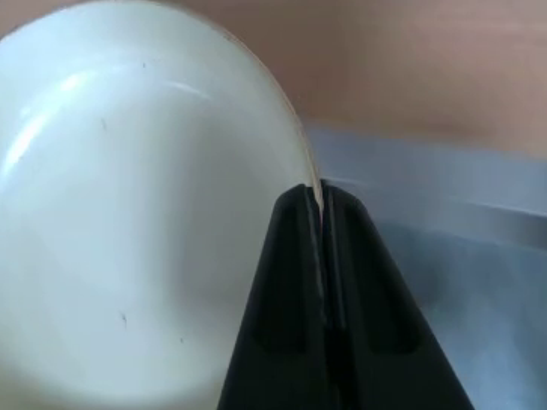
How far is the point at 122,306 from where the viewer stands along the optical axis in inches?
7.22

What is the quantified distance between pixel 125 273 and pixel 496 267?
0.81 metres

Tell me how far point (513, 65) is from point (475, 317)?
29.87 inches

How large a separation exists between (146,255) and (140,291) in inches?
0.53

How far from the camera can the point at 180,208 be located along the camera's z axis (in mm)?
181

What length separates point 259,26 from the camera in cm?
23.3

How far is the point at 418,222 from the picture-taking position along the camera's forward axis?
91.6 cm

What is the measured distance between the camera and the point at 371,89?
0.693ft

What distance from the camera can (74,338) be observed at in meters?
0.19

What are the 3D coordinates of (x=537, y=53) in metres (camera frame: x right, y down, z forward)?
(0.100, -0.057, 0.185)

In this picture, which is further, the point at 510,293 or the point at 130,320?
the point at 510,293

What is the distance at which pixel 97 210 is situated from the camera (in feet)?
0.63

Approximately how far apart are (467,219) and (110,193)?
2.651 feet

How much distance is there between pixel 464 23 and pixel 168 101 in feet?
0.40

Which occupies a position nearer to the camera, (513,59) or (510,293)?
(513,59)

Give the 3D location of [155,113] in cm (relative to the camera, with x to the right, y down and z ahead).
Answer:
(-4.4, -3.4, 18.5)

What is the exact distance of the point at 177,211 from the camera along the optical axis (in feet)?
0.60

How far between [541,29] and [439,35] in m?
0.04

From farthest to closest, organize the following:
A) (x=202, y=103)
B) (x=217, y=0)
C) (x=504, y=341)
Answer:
(x=504, y=341) → (x=217, y=0) → (x=202, y=103)

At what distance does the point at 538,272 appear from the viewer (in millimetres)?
832

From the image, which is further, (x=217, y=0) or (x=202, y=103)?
(x=217, y=0)

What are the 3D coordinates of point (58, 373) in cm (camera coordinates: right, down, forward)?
(-8.0, 6.3, 18.2)

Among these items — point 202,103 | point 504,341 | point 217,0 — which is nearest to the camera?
point 202,103
